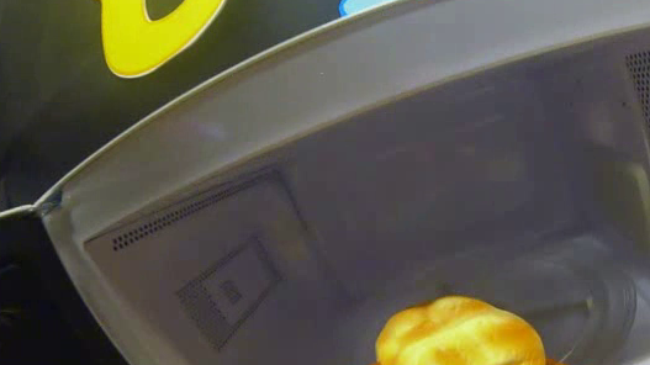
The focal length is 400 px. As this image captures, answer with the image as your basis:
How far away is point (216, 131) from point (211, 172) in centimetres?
1.7

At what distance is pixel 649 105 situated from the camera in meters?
0.142

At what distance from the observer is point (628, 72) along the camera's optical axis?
5.99 inches

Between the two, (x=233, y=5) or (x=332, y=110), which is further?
(x=233, y=5)

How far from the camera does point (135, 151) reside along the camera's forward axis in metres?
0.156

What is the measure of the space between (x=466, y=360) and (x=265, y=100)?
116 millimetres

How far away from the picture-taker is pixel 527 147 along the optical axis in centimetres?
34.3

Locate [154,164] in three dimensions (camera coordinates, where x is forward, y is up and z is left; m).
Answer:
(0.155, 0.009, 0.071)

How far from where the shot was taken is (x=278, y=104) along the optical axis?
13.4 centimetres

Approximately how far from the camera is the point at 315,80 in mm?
128

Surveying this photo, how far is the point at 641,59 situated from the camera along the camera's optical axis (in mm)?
133

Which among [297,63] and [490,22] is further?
[297,63]

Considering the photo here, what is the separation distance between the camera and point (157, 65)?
53.1cm

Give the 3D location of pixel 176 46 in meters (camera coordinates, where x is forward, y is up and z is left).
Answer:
(0.517, 0.214, 0.225)

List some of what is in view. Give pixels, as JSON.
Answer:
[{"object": "glass turntable", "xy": [579, 302]}, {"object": "microwave", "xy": [455, 191]}]

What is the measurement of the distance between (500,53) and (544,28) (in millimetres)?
17

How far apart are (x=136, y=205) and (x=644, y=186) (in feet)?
0.852

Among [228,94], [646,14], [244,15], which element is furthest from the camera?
[244,15]
